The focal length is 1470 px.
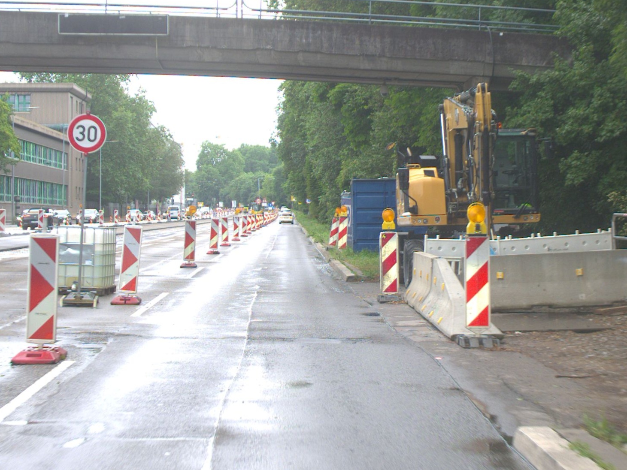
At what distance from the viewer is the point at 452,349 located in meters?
16.2

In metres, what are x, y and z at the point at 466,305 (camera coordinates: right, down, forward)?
(1.91, 0.88, 18.42)

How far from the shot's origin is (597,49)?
1240 inches

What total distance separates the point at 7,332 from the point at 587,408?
813 centimetres

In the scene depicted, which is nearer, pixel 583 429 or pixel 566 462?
pixel 566 462

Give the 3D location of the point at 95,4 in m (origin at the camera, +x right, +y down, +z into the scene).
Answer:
(-4.97, -5.22, 33.32)

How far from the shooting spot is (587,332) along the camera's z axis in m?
18.3

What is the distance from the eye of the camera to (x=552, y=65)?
33.4 meters

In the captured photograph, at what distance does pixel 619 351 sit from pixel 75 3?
20.8m

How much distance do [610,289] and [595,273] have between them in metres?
0.31

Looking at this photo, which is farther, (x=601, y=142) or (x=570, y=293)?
(x=601, y=142)

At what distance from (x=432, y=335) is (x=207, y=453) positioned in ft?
28.8

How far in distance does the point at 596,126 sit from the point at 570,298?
10.5m

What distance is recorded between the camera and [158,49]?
33087 mm

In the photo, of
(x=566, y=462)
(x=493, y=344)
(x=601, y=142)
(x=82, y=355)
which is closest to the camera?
(x=566, y=462)

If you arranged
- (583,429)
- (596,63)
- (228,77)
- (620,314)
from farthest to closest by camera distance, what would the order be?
1. (228,77)
2. (596,63)
3. (620,314)
4. (583,429)

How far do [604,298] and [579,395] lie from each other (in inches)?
364

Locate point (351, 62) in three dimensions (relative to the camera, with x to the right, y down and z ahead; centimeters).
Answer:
(87, -388, 3336)

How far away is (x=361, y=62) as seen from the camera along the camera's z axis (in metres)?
33.3

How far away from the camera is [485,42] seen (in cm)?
3330

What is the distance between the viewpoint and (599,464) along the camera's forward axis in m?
8.20

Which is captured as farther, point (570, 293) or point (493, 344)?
point (570, 293)

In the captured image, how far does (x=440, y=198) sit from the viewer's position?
29221 millimetres
